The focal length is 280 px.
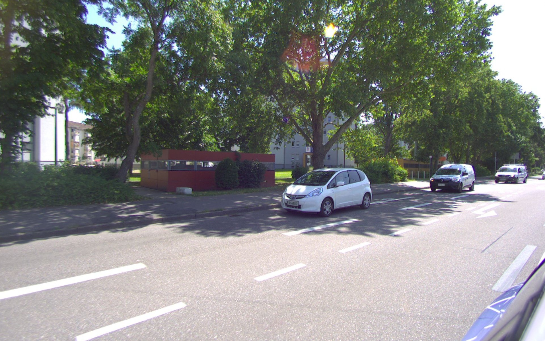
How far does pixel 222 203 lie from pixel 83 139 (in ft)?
51.9

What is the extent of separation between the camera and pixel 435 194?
1555 centimetres

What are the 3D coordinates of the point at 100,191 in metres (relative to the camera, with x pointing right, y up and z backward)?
(-6.07, -0.70, -9.88)

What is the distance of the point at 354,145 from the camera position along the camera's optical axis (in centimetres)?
2987

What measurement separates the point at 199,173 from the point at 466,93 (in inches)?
1204

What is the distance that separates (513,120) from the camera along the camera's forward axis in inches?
1708

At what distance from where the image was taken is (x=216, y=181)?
15599mm

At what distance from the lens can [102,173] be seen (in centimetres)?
1164

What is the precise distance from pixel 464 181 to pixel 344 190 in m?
12.8

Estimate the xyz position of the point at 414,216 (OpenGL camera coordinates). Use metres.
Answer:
(4.35, -1.35, -8.73)

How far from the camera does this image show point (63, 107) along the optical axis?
34681 millimetres

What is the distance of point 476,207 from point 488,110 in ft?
107

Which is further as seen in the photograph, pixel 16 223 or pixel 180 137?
pixel 180 137

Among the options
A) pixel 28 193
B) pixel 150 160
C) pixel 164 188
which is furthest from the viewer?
pixel 150 160

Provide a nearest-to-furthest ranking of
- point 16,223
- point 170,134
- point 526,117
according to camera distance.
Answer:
point 16,223 → point 170,134 → point 526,117

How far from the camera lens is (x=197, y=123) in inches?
1525

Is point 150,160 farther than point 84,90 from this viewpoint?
Yes

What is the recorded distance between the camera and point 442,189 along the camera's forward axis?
19.2m

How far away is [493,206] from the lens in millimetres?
11179

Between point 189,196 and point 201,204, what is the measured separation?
7.25ft

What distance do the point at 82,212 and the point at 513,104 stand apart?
65368 millimetres

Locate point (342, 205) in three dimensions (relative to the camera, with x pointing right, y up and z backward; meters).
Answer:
(2.33, -1.12, -9.47)

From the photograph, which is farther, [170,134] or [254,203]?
[170,134]
